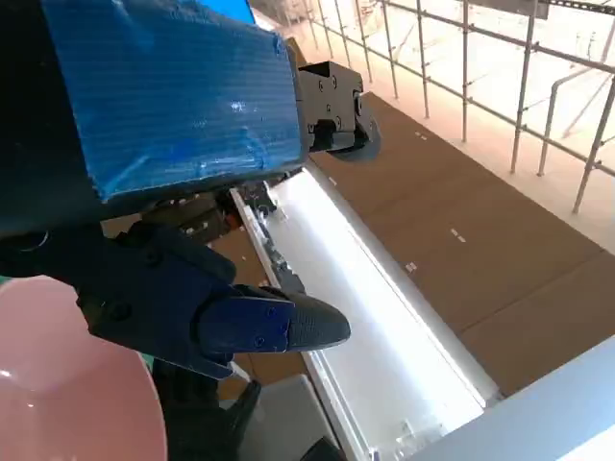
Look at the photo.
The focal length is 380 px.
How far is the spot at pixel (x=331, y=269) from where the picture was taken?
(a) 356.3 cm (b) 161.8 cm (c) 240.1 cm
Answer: c
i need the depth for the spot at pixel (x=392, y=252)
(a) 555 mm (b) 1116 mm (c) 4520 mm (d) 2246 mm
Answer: d
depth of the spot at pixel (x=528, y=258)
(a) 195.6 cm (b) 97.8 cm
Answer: a
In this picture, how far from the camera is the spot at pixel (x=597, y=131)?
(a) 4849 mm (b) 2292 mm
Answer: b
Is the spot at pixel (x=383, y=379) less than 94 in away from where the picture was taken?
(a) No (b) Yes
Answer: b
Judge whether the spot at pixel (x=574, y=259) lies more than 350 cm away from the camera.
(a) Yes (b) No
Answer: b
